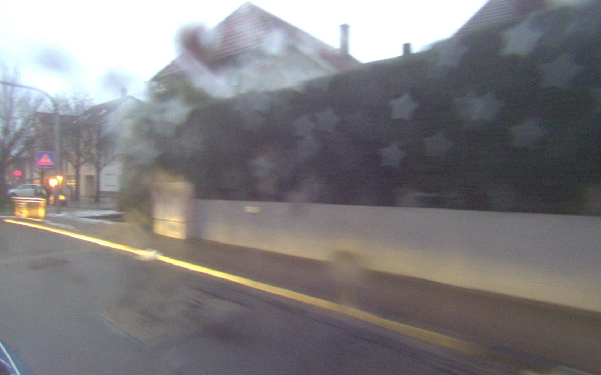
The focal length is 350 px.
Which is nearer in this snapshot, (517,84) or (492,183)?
(517,84)

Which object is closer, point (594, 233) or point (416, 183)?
point (594, 233)

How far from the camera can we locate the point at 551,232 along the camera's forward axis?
3.95 m

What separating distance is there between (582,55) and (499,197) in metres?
1.62

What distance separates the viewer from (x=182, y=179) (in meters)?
9.13

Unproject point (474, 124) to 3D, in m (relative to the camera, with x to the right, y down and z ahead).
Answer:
(2.09, -0.74, 4.33)

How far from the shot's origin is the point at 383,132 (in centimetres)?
512

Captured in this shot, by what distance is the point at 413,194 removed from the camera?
5.04 metres

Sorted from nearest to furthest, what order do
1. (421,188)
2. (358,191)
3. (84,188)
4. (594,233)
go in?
1. (594,233)
2. (421,188)
3. (358,191)
4. (84,188)

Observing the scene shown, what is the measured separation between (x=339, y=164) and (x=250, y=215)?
96.2 inches

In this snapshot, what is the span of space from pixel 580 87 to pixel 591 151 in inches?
25.1

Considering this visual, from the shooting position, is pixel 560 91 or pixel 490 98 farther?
pixel 490 98

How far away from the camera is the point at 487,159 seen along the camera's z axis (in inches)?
169

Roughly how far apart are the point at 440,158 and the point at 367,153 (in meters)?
1.07

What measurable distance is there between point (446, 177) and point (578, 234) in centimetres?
145

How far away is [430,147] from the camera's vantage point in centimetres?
480

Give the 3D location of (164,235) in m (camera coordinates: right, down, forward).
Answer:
(-3.58, 1.23, 9.21)

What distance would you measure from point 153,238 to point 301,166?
542 centimetres

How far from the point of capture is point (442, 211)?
477 cm

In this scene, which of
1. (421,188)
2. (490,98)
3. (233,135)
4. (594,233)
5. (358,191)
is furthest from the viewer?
(233,135)

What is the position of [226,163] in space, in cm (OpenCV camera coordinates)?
(-160, -52, 761)

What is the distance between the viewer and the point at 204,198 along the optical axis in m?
8.60

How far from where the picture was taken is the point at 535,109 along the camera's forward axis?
12.7 feet
